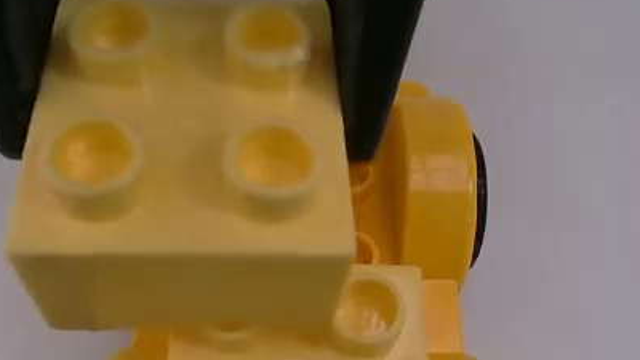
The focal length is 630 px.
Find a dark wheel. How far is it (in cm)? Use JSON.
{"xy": [480, 205], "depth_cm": 10.3}
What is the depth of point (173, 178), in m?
0.062
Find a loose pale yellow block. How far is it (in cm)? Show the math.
Location: (186, 239)
Endpoints: (23, 157), (346, 157)
Size in pixels = 346 - 23 = 323 px
True size: about 3.2 cm
Distance = focal length * true size / size in pixels = 630 * 3.2 / 323 = 6.2 cm
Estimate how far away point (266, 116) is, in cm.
6.6
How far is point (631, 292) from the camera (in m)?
0.121
